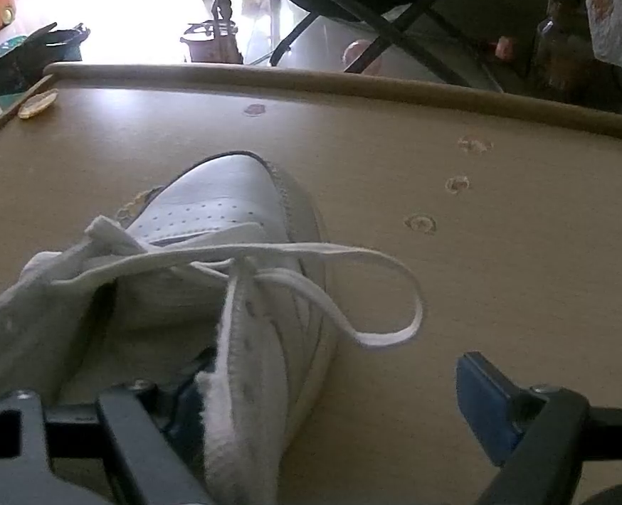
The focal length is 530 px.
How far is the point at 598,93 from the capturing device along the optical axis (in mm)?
1095

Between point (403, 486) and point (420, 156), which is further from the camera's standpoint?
point (420, 156)

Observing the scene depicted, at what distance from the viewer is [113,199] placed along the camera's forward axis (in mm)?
271

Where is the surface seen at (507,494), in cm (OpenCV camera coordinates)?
(2.5, 3.2, 6.1)

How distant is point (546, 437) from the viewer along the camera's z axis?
7.2 centimetres

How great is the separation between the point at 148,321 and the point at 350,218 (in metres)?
0.128

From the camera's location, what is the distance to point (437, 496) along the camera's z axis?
15.1cm

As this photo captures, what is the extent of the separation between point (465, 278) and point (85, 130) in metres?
0.259

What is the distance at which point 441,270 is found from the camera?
0.219 meters

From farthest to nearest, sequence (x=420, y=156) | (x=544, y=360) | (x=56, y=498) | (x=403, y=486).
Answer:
1. (x=420, y=156)
2. (x=544, y=360)
3. (x=403, y=486)
4. (x=56, y=498)

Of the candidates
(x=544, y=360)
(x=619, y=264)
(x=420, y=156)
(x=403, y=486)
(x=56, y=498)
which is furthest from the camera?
(x=420, y=156)

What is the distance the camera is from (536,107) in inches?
11.44

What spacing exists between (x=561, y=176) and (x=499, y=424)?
20.4 centimetres

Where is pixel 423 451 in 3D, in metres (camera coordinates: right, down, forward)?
(0.036, 0.066, 0.163)

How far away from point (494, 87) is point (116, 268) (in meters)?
1.250

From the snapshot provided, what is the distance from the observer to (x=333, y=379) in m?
0.186

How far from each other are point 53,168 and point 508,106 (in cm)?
28.1

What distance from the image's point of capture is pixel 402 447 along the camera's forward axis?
165 millimetres

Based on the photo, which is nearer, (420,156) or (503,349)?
(503,349)

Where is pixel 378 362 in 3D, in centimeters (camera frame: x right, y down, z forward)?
(2.4, 4.0, 19.0)

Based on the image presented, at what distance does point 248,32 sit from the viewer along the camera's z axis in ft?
5.145

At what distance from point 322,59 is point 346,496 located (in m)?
1.328

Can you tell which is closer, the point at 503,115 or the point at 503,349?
the point at 503,349
